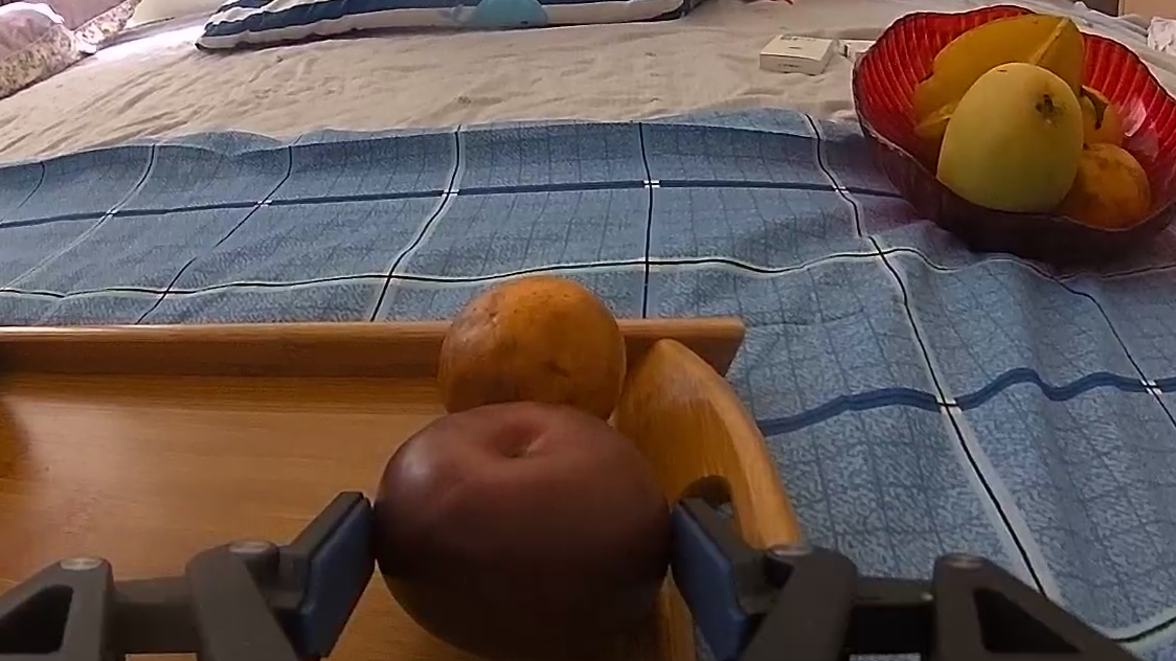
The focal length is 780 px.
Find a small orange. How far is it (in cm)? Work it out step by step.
Location: (534, 342)
Edge pixels: (444, 339), (626, 350)
Apparent size = √((626 − 444)² + (350 − 339)²) = 182 px
Real size ≈ 5.0 cm
Depth = focal length × real size ÷ apparent size = 780 × 5.0 ÷ 182 = 21.4 cm
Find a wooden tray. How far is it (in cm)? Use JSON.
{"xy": [147, 462], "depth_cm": 23.0}
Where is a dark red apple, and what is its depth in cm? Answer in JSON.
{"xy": [523, 525], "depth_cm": 11.8}
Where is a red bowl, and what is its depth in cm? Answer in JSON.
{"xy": [1025, 222], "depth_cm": 31.2}
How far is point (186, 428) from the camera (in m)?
0.244
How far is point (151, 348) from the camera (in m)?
0.269
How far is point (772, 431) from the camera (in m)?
0.230
